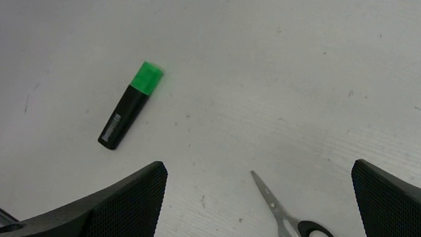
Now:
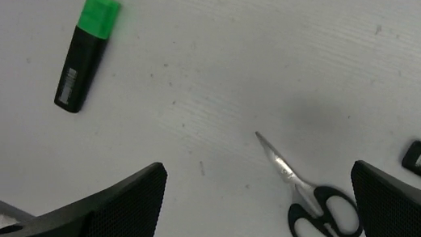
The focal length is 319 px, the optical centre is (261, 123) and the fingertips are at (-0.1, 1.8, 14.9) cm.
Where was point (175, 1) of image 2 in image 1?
[202, 71]
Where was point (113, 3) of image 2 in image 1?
[158, 71]
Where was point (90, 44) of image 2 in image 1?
[136, 97]
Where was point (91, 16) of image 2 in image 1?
[141, 78]
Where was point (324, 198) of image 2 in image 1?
[307, 232]
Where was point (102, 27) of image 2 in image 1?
[147, 86]
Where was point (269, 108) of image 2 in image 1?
[264, 152]
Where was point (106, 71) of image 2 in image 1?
[142, 119]
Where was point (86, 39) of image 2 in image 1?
[134, 93]
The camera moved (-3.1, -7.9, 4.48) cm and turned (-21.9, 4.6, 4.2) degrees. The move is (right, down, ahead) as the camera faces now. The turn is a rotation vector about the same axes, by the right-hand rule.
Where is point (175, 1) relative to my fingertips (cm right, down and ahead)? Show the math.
Same point in image 1: (202, 71)
Lens distortion: small
Corrected for the turn = (202, 71) rotated by (21.9, -4.6, -4.2) degrees = (154, -66)
Shift in y = -66 - 1 = -67 px
Pixels from centre = -66 - 123 = -189 px
Depth = (focal length · move down - pixels from centre · move ahead) / shift = (319 · (-7.9) - (-189) · 4.48) / (-67) = (-2520.1 - (-846.72)) / (-67) = -1673.38 / (-67) = 25.0 cm
Right of the camera = (x - centre x) · depth / focal length = (175 - 261) · 25.0 / 319 = -6.7 cm
Down from the camera = (y - centre y) · depth / focal length = (1 - 123) · 25.0 / 319 = -9.6 cm
From the fingertips = (right, down, depth) - fingertips = (-6.7, -9.6, 25.0) - (-0.1, 1.8, 14.9) = (-6.6, -11.4, 10.1) cm
If I closed now, would that point be between the fingertips? no
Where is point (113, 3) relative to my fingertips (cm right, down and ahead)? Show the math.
Same point in image 1: (158, 71)
Lens distortion: small
Corrected for the turn = (158, 71) rotated by (21.9, -4.6, -4.2) degrees = (101, -63)
Shift in y = -63 - 3 = -66 px
Pixels from centre = -63 - 123 = -186 px
Depth = (focal length · move down - pixels from centre · move ahead) / shift = (319 · (-7.9) - (-186) · 4.48) / (-66) = (-2520.1 - (-833.28)) / (-66) = -1686.82 / (-66) = 25.6 cm
Right of the camera ≈ -12.0 cm
Down from the camera ≈ -9.8 cm
From the fingertips = (right, down, depth) - fingertips = (-12.0, -9.8, 25.6) - (-0.1, 1.8, 14.9) = (-11.9, -11.6, 10.7) cm
If I closed now, would that point be between the fingertips? no
